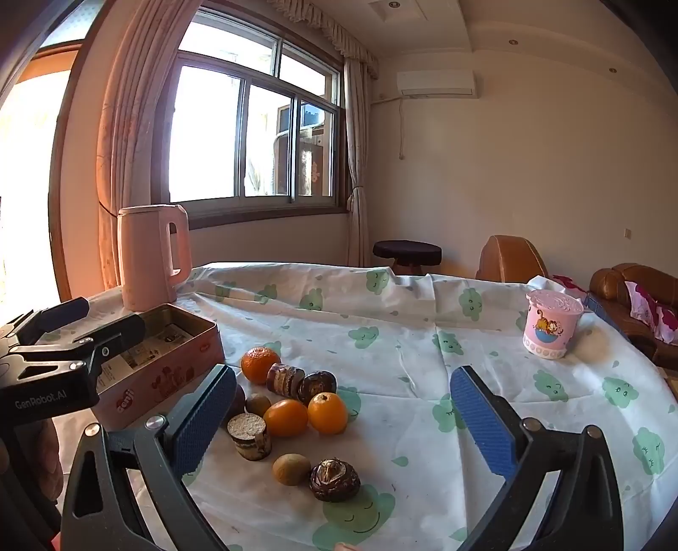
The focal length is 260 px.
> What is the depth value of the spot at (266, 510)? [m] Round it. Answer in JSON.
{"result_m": 0.13}
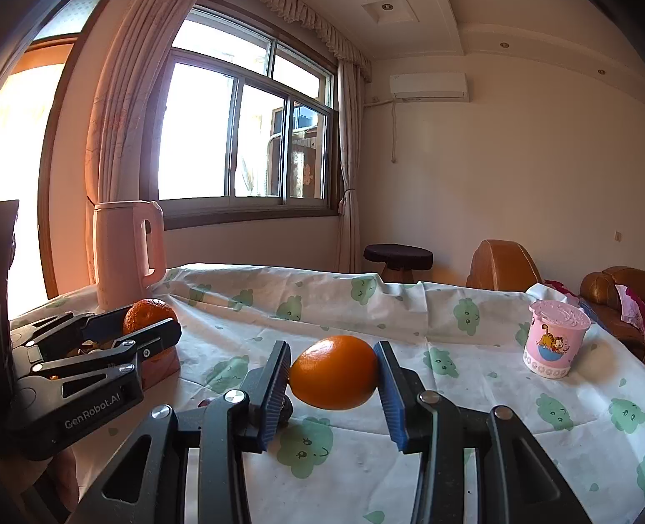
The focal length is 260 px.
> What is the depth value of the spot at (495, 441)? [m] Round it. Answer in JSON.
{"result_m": 0.05}
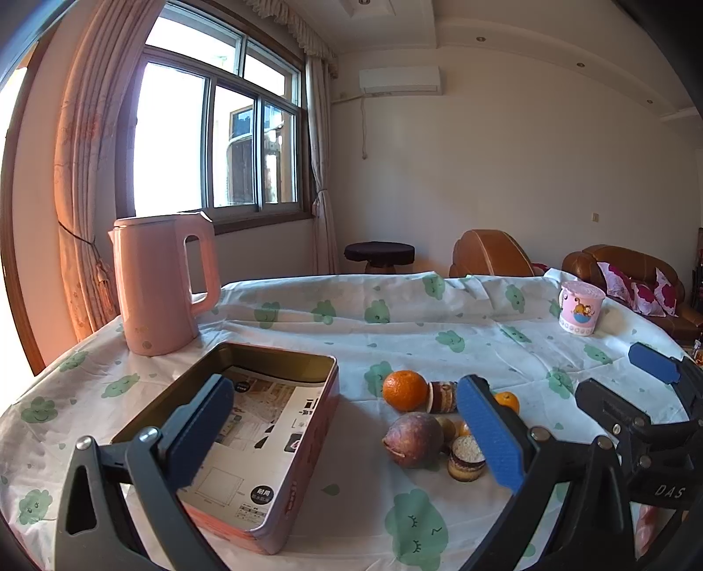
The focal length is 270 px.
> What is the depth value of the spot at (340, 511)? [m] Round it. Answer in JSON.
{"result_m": 0.15}
